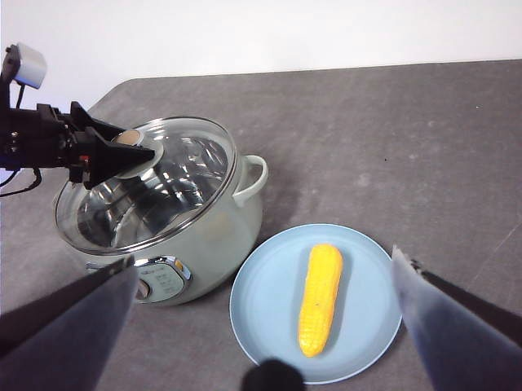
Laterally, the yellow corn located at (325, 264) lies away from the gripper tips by three inches right.
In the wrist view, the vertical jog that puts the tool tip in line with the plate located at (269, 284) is eight inches down.
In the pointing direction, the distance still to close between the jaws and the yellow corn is ten inches.
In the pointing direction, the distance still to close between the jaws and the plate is eleven inches.
